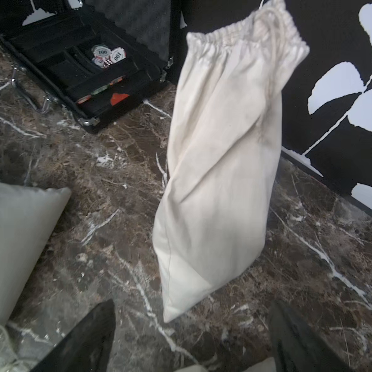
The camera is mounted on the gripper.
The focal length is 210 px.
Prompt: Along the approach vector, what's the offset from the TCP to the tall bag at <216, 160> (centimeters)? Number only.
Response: 10.5

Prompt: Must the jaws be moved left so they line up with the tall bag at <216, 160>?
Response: No

